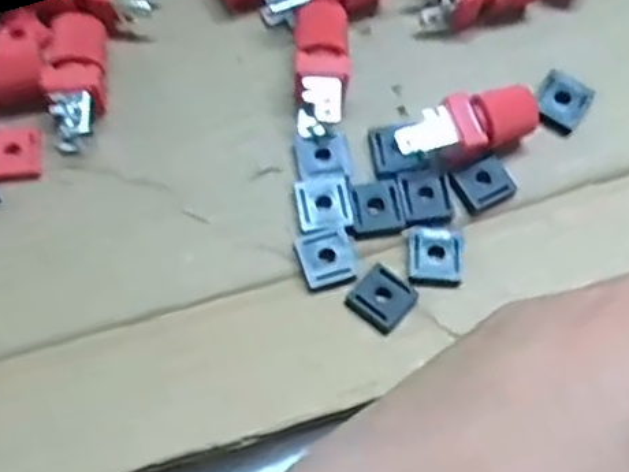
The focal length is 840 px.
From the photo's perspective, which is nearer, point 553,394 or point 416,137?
point 553,394

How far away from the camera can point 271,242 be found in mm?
206

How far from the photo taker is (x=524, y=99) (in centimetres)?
21.1

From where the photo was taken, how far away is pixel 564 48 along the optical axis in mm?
234

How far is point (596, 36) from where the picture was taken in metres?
0.236

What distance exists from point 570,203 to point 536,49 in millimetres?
46

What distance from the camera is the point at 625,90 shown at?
0.232 metres

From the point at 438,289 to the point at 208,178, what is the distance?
6.4cm

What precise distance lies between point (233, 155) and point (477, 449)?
0.348ft

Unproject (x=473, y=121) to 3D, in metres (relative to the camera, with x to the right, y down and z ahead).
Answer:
(0.039, -0.028, 0.206)

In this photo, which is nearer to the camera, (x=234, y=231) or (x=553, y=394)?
(x=553, y=394)

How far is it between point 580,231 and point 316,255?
2.56 inches

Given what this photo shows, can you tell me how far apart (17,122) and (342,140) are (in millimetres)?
83

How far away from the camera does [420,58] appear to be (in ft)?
0.749

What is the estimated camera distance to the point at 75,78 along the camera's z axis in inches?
8.04

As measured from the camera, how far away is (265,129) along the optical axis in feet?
0.724

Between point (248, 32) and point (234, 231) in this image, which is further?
point (248, 32)

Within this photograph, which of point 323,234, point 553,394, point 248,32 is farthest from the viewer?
point 248,32

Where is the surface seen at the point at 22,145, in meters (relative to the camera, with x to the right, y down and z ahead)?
(-0.073, -0.023, 0.209)

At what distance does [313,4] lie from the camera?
0.716 feet

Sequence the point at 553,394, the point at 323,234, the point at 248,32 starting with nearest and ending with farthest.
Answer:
1. the point at 553,394
2. the point at 323,234
3. the point at 248,32

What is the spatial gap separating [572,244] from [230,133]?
0.090m

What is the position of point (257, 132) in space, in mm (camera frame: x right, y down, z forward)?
(-15, -27, 220)
